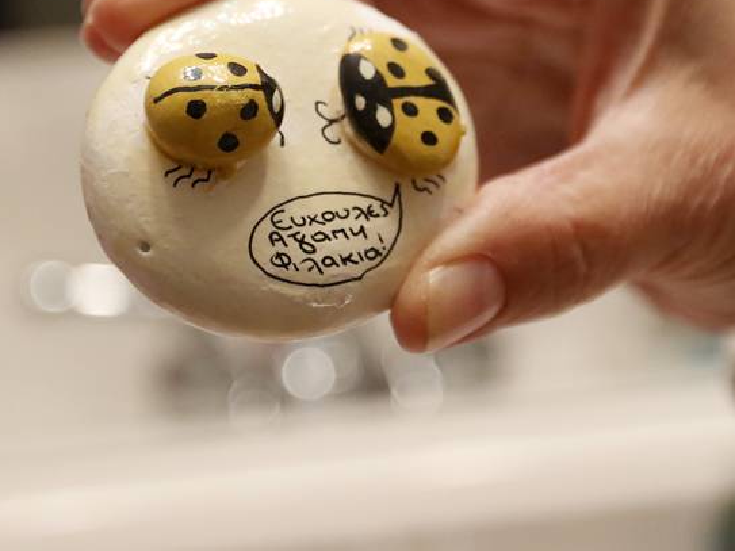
In the real world, how wide is the round white rock, in centimetres? -> Maybe 6.5 centimetres.
